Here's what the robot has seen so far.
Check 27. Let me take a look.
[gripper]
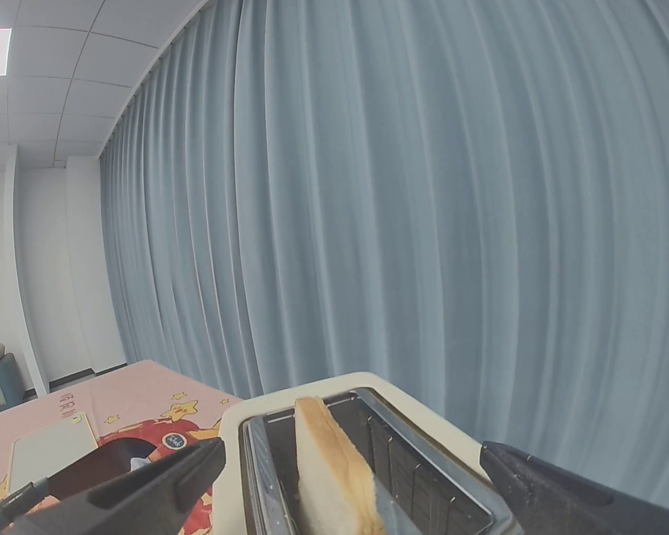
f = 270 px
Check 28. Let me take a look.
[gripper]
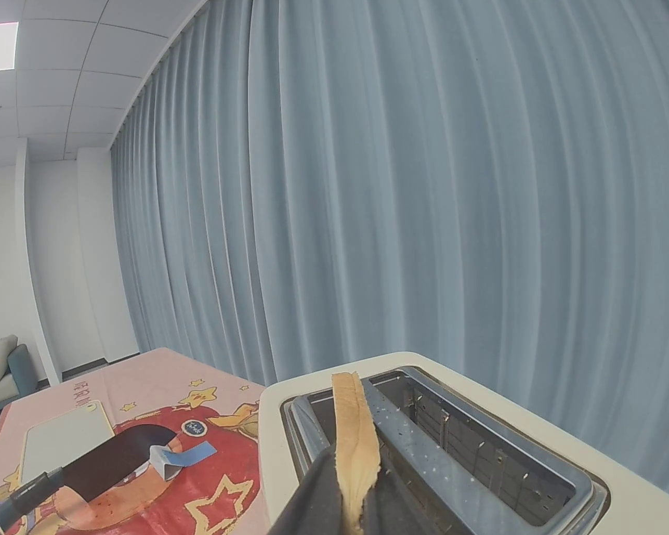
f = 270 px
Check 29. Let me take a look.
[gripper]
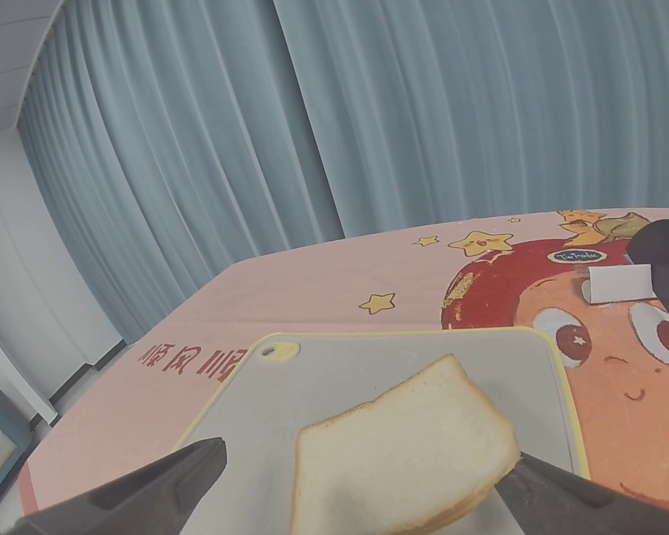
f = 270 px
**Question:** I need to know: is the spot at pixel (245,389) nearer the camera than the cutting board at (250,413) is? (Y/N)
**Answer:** N

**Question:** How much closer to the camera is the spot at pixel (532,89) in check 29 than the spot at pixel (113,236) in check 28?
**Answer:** 2.366 m

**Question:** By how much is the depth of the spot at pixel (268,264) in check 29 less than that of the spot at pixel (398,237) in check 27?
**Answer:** 0.272 m

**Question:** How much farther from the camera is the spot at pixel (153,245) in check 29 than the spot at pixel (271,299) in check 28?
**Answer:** 0.358 m

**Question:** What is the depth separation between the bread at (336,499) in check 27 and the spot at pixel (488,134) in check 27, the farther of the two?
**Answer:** 0.565 m

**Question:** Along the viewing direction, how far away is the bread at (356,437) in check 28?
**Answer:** 0.078 m

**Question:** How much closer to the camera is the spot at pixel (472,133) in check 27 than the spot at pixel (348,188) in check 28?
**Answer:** 0.230 m

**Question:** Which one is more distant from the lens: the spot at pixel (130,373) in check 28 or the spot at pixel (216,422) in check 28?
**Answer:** the spot at pixel (130,373) in check 28

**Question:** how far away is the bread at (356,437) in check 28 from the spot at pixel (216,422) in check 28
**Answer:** 0.412 m

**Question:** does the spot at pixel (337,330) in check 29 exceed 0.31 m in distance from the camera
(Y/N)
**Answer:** N

